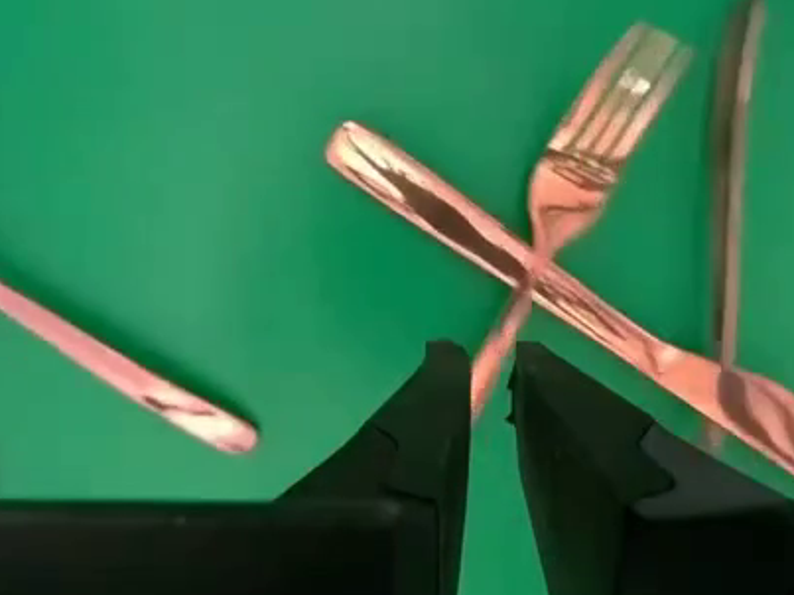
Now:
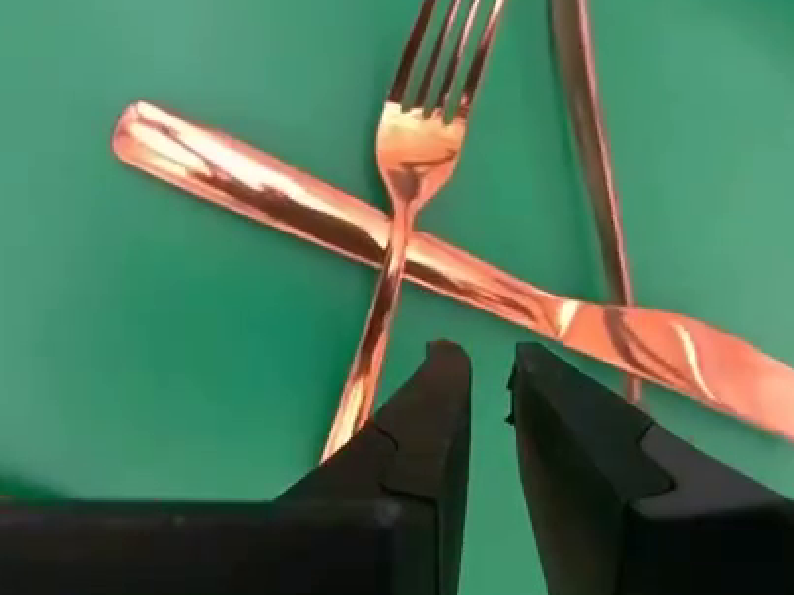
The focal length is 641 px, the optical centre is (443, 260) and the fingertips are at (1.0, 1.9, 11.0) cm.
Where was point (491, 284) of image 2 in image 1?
[605, 319]
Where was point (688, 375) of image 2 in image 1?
[767, 433]
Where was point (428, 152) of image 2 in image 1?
[575, 200]
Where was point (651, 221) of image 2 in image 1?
[767, 292]
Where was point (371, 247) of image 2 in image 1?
[511, 268]
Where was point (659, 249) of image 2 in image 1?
[769, 317]
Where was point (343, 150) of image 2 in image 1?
[503, 183]
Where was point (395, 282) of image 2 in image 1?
[524, 301]
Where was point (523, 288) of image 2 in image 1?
[631, 328]
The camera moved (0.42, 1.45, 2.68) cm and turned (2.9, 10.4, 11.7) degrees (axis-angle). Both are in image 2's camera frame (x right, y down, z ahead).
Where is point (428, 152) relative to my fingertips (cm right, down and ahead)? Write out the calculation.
Match in image 1: (575, 200)
Lens distortion: small
Without the rotation = (575, 200) rotated by (-2.9, -10.4, -11.7) degrees = (446, 220)
Disparity in y = 220 − 152 = 68 px
Pixels from centre = 220 − 260 = -40 px
Depth = (focal length × move down − pixels from centre × move ahead) ÷ disparity = (641 × 1.45 − (-40) × 2.68) ÷ 68 = (929.45 − (-107.2)) ÷ 68 = 1036.65 ÷ 68 = 15.2 cm
Right of the camera = (x − centre x) × depth ÷ focal length = (428 − 443) × 15.2 ÷ 641 = -0.4 cm
Down from the camera = (y − centre y) × depth ÷ focal length = (152 − 260) × 15.2 ÷ 641 = -2.6 cm
From the fingertips = (right, down, depth) − fingertips = (-0.4, -2.6, 15.2) − (1.0, 1.9, 11.0) = (-1.4, -4.5, 4.2) cm
Between the fingers? no
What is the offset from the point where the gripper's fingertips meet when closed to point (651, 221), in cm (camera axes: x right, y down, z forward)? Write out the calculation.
Match in image 1: (767, 292)
Lens distortion: small
Without the rotation = (767, 292) rotated by (-2.9, -10.4, -11.7) degrees = (636, 271)
Disparity in y = 271 − 221 = 50 px
Pixels from centre = 271 − 260 = 11 px
Depth = (focal length × move down − pixels from centre × move ahead) ÷ disparity = (641 × 1.45 − 11 × 2.68) ÷ 50 = (929.45 − 29.48) ÷ 50 = 899.97 ÷ 50 = 18.0 cm
Right of the camera = (x − centre x) × depth ÷ focal length = (651 − 443) × 18.0 ÷ 641 = 5.8 cm
Down from the camera = (y − centre y) × depth ÷ focal length = (221 − 260) × 18.0 ÷ 641 = -1.1 cm
From the fingertips = (right, down, depth) − fingertips = (5.8, -1.1, 18.0) − (1.0, 1.9, 11.0) = (4.8, -3.0, 7.0) cm
Between the fingers? no
